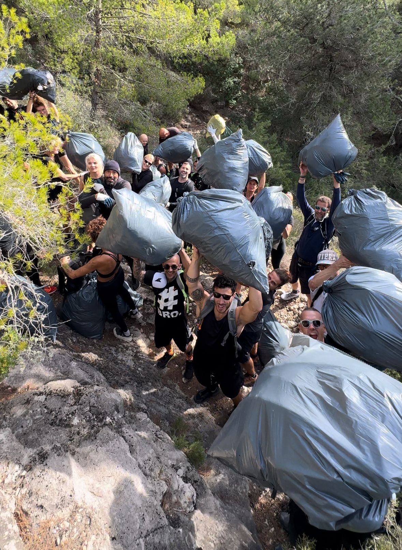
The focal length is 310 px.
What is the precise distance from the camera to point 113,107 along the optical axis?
291 inches

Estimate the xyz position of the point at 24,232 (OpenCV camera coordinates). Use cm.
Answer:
(-100, -24, 174)

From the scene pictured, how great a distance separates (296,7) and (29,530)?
11.7m

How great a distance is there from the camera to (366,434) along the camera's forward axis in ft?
4.69

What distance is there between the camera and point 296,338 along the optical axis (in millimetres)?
2264

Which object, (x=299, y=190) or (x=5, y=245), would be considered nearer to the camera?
(x=5, y=245)

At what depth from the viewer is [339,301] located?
7.91ft

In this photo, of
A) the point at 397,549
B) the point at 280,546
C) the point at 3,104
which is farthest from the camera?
the point at 3,104

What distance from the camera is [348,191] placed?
3.12 meters

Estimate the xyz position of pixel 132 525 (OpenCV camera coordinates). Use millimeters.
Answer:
(-366, 1342, 1646)

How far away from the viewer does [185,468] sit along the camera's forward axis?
2.13 meters

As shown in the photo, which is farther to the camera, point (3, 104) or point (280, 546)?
point (3, 104)

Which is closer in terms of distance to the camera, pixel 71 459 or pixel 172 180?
pixel 71 459

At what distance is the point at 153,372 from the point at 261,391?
1.74m

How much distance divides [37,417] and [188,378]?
5.49ft

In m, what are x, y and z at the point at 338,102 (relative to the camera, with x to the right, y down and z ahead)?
(4.02, -5.06, 9.00)

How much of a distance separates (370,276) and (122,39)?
6833 millimetres

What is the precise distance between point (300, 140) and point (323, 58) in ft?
7.46

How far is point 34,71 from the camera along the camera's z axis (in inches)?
150

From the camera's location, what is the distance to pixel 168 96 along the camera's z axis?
25.5 ft

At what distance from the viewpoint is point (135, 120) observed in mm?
7434

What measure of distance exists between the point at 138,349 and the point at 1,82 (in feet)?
11.5

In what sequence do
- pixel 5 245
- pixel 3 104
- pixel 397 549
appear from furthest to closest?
1. pixel 3 104
2. pixel 5 245
3. pixel 397 549
